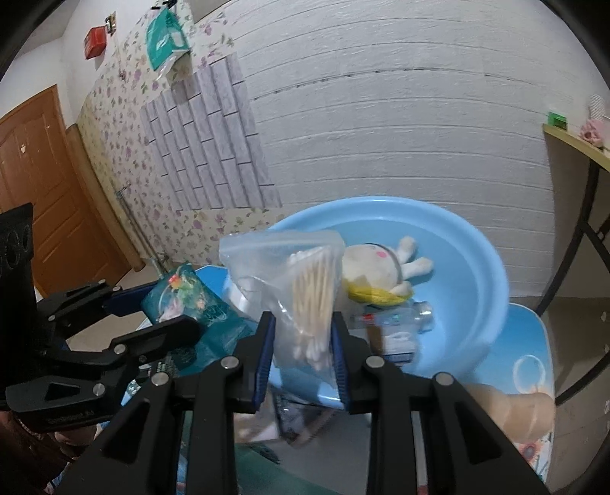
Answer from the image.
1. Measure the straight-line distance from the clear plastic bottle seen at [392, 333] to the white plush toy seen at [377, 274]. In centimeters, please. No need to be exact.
6 cm
